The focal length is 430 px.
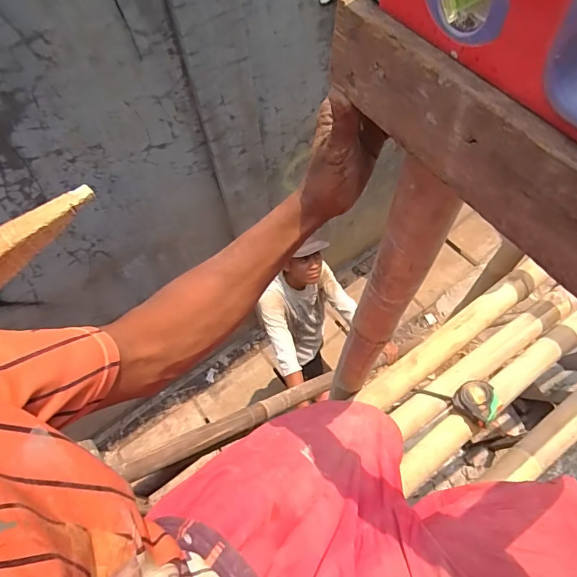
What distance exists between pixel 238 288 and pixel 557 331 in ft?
2.536

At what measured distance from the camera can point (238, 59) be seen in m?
1.549

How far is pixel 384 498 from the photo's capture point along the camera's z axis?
50.9cm

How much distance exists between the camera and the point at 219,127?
1.700m

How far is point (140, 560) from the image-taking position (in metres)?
0.335

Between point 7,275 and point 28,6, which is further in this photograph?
point 28,6

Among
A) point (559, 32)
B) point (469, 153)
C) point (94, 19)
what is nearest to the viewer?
point (559, 32)

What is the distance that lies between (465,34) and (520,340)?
0.779 metres

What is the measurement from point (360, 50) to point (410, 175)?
0.107 metres

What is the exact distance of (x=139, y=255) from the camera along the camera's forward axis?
74.83 inches

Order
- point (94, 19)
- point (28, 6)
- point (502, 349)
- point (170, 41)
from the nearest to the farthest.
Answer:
point (502, 349) → point (28, 6) → point (94, 19) → point (170, 41)

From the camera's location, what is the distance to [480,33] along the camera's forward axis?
8.03 inches

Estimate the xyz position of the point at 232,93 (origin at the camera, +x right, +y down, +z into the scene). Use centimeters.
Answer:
(-21.2, -74.0, 161.7)

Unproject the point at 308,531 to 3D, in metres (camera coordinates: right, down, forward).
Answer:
(0.022, 0.270, 0.475)

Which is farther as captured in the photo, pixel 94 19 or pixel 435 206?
pixel 94 19

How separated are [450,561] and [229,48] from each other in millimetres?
1580

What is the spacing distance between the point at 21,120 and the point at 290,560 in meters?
1.362

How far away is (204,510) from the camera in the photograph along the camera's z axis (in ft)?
1.527

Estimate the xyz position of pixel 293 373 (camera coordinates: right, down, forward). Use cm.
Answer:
(2.1, 35.9, 181.2)

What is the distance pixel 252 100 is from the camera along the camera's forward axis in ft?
5.557

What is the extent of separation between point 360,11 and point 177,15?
1.293 m

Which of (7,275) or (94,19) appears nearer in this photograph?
(7,275)

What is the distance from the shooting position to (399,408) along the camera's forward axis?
0.821 meters
